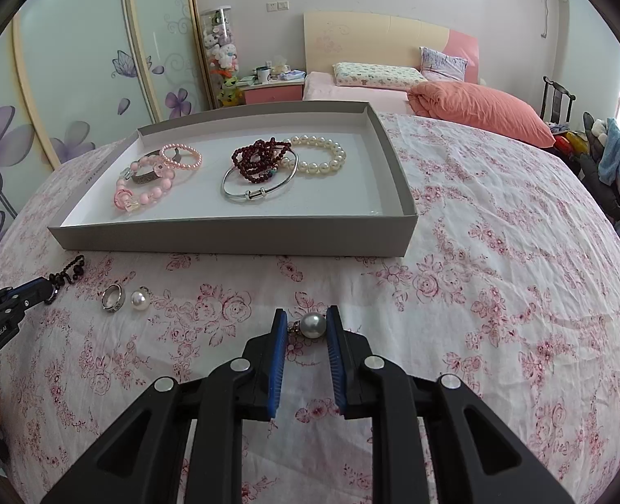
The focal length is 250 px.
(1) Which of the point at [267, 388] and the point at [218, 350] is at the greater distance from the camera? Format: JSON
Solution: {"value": "point at [218, 350]"}
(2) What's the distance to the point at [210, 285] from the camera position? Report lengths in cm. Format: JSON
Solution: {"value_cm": 14.5}
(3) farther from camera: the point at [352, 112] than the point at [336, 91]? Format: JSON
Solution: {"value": false}
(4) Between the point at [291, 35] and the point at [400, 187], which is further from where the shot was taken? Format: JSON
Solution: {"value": "point at [291, 35]"}
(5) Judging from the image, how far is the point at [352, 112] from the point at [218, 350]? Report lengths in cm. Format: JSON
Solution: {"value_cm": 27.8}
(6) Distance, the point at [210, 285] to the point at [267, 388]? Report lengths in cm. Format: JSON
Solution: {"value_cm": 9.4}
